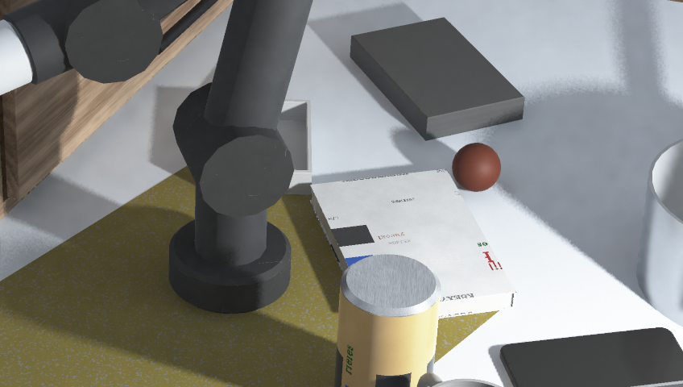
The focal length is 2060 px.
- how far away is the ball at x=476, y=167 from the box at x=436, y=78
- approximately 0.16 meters
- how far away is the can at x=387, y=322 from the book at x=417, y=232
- approximately 0.25 meters
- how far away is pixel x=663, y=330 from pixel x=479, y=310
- approximately 0.15 meters
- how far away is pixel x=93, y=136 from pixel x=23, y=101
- approximately 0.16 meters
